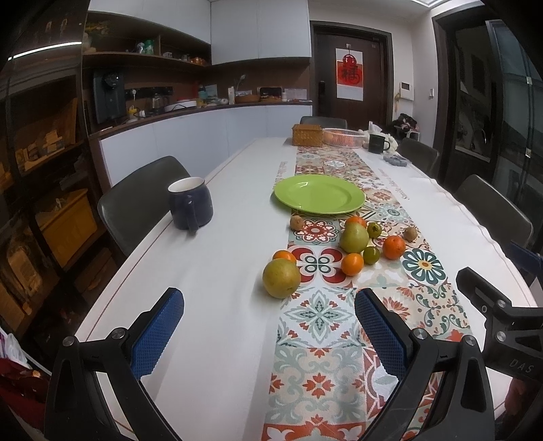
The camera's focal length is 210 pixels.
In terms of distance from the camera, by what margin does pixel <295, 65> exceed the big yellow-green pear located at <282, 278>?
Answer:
around 1.508 m
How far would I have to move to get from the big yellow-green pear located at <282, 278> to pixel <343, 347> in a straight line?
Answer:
around 0.110 m
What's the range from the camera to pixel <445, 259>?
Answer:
around 0.293 m
